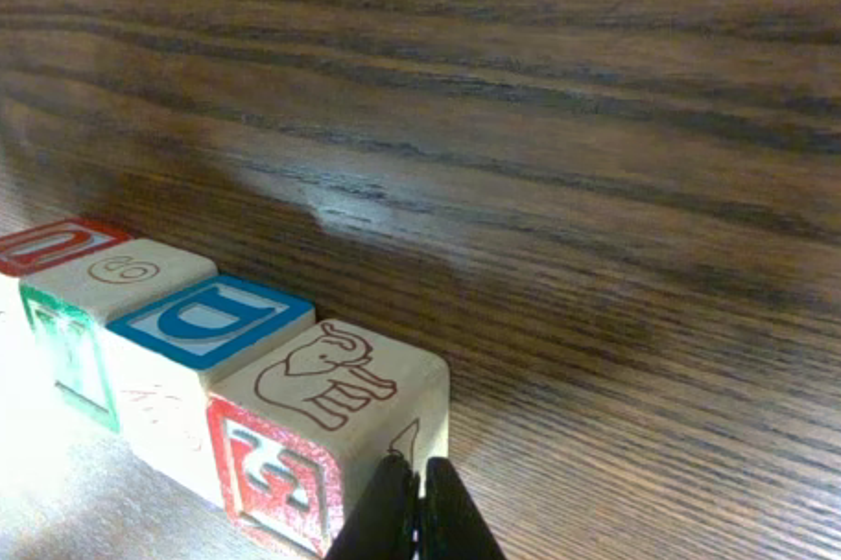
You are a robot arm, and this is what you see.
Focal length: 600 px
To make the blue-lettered cube at [190, 339]'s bounding box enclose the red-lettered pale wooden cube at [334, 404] as well, do you extend it on the left or right side? -> Right.
If the frame were rotated by one half-turn, where would the red-lettered pale wooden cube at [334, 404] sit relative to the blue-lettered cube at [190, 339], left or right? -> Left.
